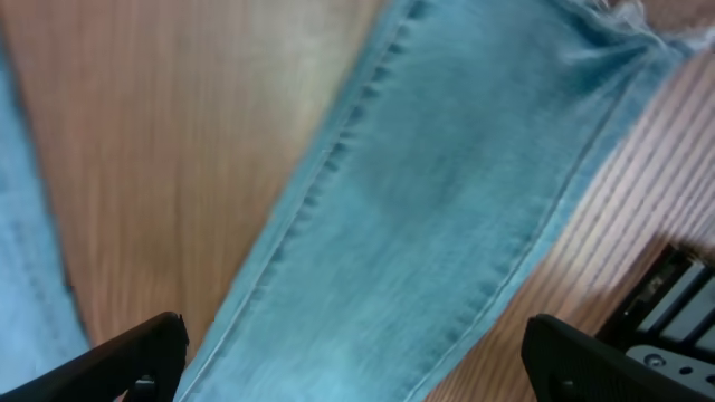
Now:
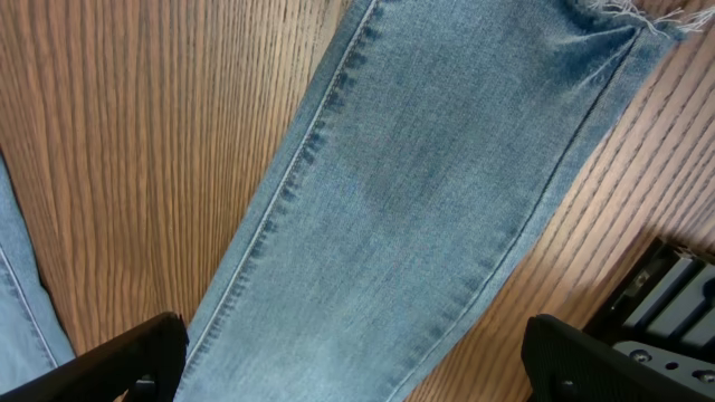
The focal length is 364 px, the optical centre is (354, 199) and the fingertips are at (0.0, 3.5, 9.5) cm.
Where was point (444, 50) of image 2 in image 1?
[462, 65]
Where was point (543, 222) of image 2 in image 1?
[558, 228]
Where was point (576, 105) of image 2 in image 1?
[590, 116]
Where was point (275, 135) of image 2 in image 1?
[298, 145]
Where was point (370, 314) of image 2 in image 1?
[386, 319]
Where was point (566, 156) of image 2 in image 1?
[581, 165]
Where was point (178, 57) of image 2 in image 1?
[208, 71]
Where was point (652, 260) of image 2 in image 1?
[665, 266]
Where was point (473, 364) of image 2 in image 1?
[487, 369]
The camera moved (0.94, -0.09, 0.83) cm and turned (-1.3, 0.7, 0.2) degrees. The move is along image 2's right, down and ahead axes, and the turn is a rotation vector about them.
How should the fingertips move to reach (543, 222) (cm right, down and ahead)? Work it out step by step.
In image 1: (558, 228)
Lens distortion: small
Corrected for the turn = (558, 228) rotated by (1.3, -0.7, -0.2) degrees = (552, 219)
Shift in x = 552 - 543 = 9 px, too small to triangulate
Depth ≈ 20.2 cm
Right of the camera = (x - centre x) × depth / focal length = (543 - 354) × 20.2 / 364 = 10.5 cm
Down from the camera = (y - centre y) × depth / focal length = (222 - 199) × 20.2 / 364 = 1.3 cm
Offset = (right, down, depth) - fingertips = (10.5, 1.3, 20.2) - (0.0, 3.5, 9.5) = (10.5, -2.2, 10.7) cm
Between the fingers? no
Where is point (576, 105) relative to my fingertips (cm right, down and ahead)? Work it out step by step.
In image 1: (590, 116)
Lens distortion: small
Corrected for the turn = (590, 116) rotated by (1.3, -0.7, -0.2) degrees = (585, 107)
Shift in x = 585 - 576 = 9 px, too small to triangulate
Depth ≈ 17.2 cm
Right of the camera = (x - centre x) × depth / focal length = (576 - 354) × 17.2 / 364 = 10.5 cm
Down from the camera = (y - centre y) × depth / focal length = (105 - 199) × 17.2 / 364 = -4.4 cm
Offset = (right, down, depth) - fingertips = (10.5, -4.4, 17.2) - (0.0, 3.5, 9.5) = (10.5, -7.9, 7.7) cm
Between the fingers? no
